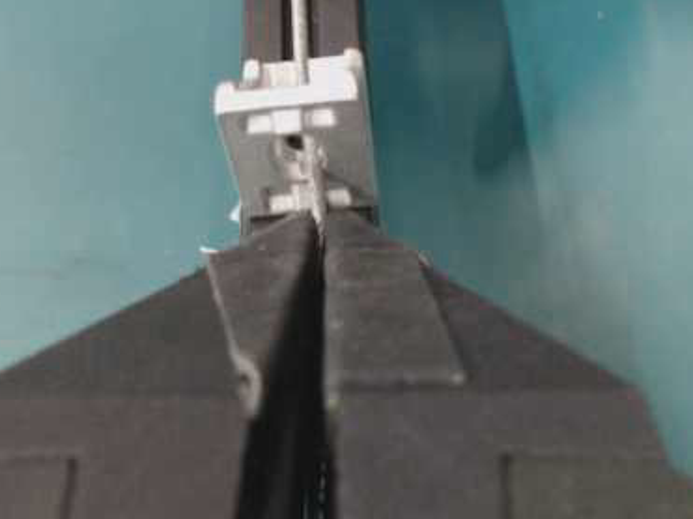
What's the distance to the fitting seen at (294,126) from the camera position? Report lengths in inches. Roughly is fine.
6 inches

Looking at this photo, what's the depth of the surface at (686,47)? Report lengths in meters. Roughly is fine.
0.24 meters

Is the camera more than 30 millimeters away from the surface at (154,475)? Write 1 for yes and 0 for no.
1

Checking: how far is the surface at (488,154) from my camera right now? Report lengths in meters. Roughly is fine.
0.23 meters

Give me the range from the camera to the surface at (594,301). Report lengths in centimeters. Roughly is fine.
21 centimeters

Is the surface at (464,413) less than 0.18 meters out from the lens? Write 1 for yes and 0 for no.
1

